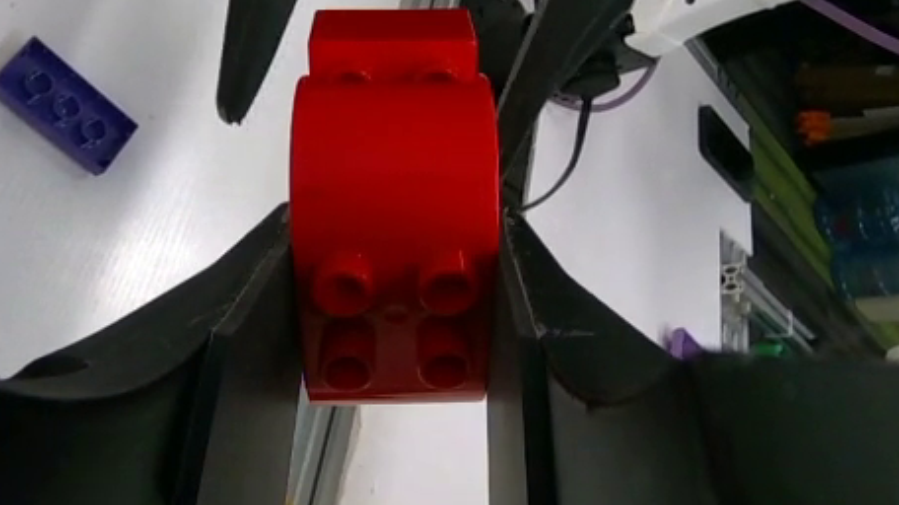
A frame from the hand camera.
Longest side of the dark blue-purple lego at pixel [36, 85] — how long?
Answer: Approx. 2.5 inches.
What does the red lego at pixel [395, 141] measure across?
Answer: Approx. 1.2 inches.
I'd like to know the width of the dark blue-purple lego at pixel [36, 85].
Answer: Approx. 1.3 inches.
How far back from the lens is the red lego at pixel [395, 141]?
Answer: Approx. 4.8 inches.
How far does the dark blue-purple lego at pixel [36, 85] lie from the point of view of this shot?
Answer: Approx. 14.0 inches.
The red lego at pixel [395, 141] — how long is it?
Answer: Approx. 2.9 inches.
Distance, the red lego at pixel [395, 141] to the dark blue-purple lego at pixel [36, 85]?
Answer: Approx. 11.5 inches.
